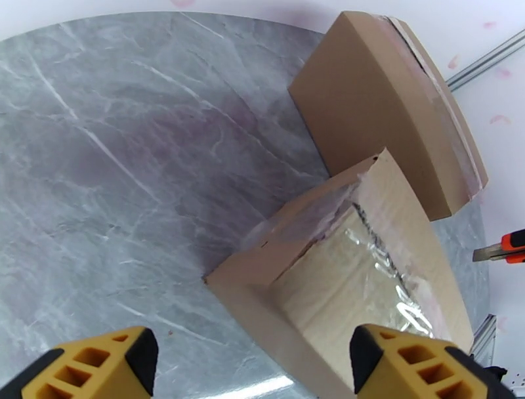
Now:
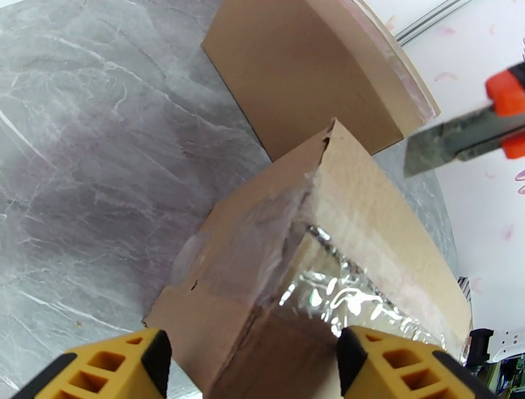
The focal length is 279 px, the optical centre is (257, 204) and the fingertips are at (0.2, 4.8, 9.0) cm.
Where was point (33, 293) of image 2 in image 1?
[131, 306]
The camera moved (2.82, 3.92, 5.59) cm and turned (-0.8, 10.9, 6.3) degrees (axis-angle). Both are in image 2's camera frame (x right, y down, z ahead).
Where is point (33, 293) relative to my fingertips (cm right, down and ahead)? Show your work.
Same point in image 1: (131, 306)
Lens distortion: too large to triangulate
Depth by eye ≈ 15.7 cm
Right of the camera ≈ -18.4 cm
Down from the camera ≈ 7.3 cm
From the fingertips = (right, down, depth) − fingertips = (-18.4, 7.3, 15.7) − (0.2, 4.8, 9.0) = (-18.6, 2.5, 6.7) cm
Would the fingertips close on that exact spot? no
